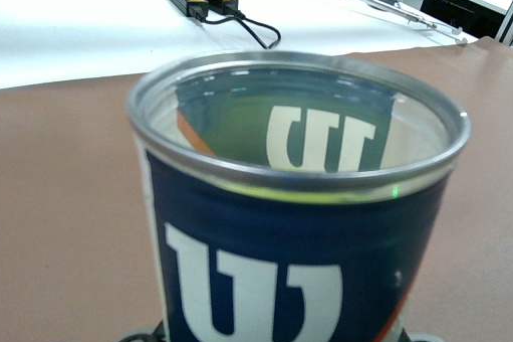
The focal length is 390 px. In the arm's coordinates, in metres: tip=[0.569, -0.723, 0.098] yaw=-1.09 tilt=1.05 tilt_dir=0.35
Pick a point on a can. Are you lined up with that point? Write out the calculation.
Can: pixel (286, 273)
Going straight down, the gripper lands: below the image
Offset right in the image ≈ -0.012 m
Offset up in the image ≈ -0.045 m (as if seen from straight overhead; perspective puts the point's pixel above the landing spot)
Image right, in the arm's axes = (cos(yaw), sin(yaw)) = (cos(-1.09), sin(-1.09)) = (0.462, -0.887)
Image up, in the arm's axes = (-sin(yaw), cos(yaw)) = (0.887, 0.462)
Move = offset right * image right + offset up * image up = -0.012 * (0.462, -0.887) + (-0.045) * (0.887, 0.462) = (-0.045, -0.010) m
Goal = tip + move = (0.569, -0.723) + (-0.045, -0.010) = (0.524, -0.733) m
Distance to move = sqrt((-0.045)^2 + (-0.010)^2) = 0.046 m
Lined up (within 0.02 m)? 0.046 >= 0.02, so no
